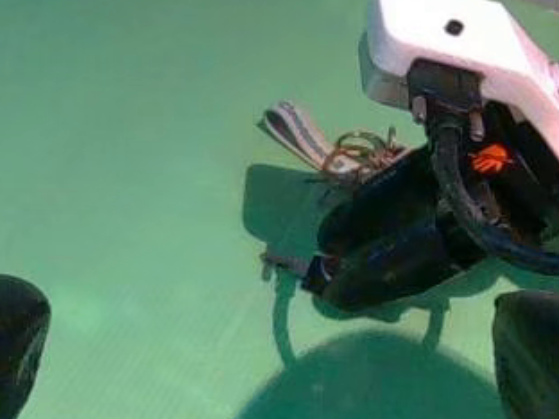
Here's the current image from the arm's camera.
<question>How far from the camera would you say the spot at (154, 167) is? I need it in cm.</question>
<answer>~35 cm</answer>
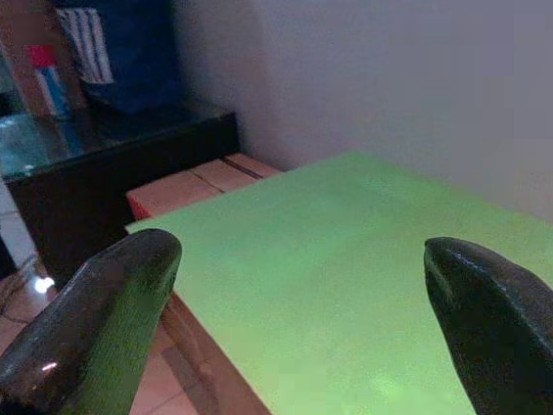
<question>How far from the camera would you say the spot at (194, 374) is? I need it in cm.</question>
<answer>~93 cm</answer>
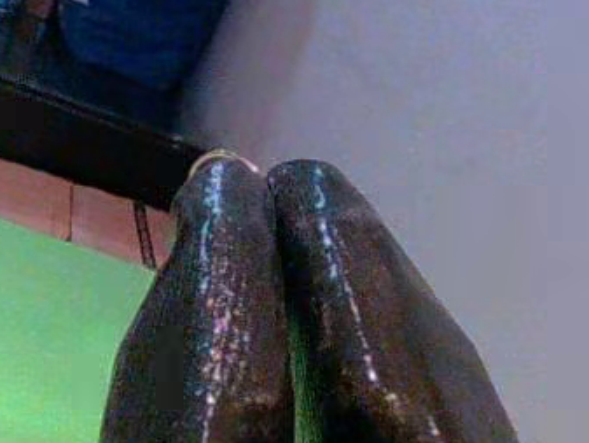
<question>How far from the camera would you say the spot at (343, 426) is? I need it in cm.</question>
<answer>~6 cm</answer>
